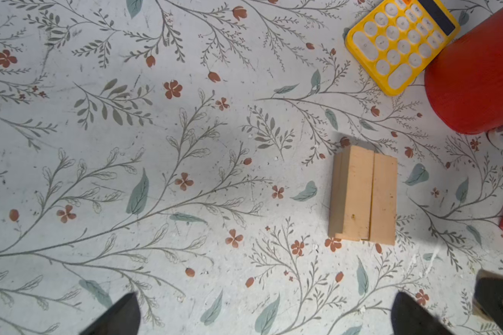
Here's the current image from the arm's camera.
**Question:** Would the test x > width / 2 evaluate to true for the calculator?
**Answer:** Yes

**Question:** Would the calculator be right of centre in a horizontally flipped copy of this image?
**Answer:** No

